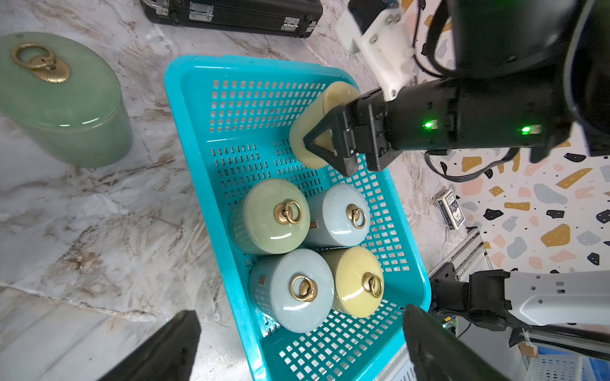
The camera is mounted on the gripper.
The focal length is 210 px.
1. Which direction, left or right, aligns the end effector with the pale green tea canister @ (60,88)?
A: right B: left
B
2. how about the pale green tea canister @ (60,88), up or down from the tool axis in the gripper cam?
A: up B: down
A
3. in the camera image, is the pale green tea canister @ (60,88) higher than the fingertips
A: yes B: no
A
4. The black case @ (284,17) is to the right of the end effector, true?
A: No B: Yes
A
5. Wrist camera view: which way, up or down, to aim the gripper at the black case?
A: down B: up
B
